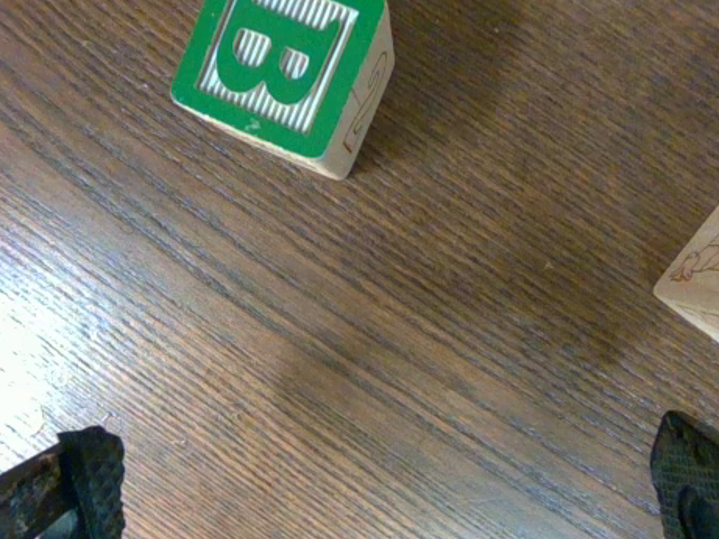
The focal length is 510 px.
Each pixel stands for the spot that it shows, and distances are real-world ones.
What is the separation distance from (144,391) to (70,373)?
0.80 inches

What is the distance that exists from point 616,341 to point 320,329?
7.0cm

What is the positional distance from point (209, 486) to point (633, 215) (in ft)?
0.401

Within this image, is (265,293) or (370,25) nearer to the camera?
(370,25)

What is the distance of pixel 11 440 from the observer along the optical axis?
0.439 feet

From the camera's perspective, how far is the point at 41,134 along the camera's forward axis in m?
0.130

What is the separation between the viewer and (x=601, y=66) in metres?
0.114

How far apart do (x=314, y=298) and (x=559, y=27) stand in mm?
85

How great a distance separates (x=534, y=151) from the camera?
4.58 inches

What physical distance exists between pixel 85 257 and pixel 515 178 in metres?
0.108

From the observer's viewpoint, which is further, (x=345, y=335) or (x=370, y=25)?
(x=345, y=335)

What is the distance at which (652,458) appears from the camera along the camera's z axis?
0.267 ft

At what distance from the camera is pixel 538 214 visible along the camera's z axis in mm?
117

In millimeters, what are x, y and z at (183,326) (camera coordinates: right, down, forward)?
(-44, 14, 127)

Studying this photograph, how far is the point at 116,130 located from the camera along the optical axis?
0.128 metres

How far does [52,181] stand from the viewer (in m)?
0.130

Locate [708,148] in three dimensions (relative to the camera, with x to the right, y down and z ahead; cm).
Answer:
(7.9, -2.7, 11.2)

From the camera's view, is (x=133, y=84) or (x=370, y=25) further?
(x=133, y=84)

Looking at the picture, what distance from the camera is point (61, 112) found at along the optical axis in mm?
129

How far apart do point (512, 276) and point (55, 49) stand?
0.127 m

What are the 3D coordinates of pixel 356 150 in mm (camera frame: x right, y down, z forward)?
(-1, -27, 116)
